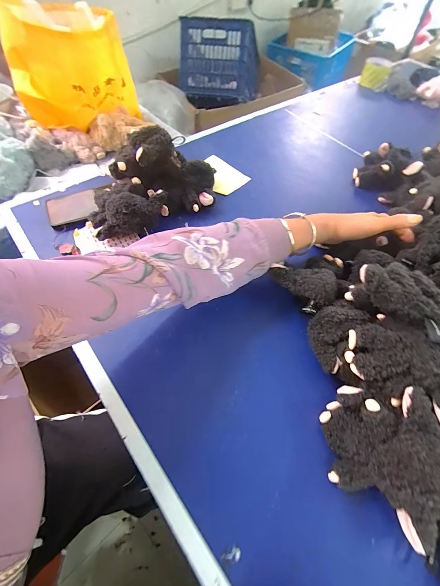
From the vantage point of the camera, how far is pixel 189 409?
0.35 meters

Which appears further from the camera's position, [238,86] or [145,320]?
[238,86]

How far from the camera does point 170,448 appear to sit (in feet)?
1.04

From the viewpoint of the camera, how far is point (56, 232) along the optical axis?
490 mm

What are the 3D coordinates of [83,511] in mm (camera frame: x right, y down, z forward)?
(-192, 310, 385)

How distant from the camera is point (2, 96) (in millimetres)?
604

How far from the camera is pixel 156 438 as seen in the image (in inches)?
12.73

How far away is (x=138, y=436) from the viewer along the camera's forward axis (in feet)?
1.06

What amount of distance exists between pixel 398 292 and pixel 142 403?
340 mm

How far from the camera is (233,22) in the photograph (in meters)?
1.13

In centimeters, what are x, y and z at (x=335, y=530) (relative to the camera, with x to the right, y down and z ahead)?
(12.4, 25.4, 27.3)

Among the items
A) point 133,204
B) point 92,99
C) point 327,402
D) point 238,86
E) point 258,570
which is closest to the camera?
point 258,570

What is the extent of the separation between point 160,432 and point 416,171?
652 mm

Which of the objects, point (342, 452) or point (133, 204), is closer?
point (342, 452)

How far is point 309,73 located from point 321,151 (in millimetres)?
1337

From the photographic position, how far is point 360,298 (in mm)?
343

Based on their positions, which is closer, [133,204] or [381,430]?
[381,430]

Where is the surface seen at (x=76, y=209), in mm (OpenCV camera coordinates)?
(-255, -150, 486)

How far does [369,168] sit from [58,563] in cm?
97.9

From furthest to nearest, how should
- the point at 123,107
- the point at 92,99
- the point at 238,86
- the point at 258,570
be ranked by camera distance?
1. the point at 238,86
2. the point at 123,107
3. the point at 92,99
4. the point at 258,570

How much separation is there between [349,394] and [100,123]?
698mm

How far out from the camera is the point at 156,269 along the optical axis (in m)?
0.29

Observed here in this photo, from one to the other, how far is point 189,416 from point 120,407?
89 mm
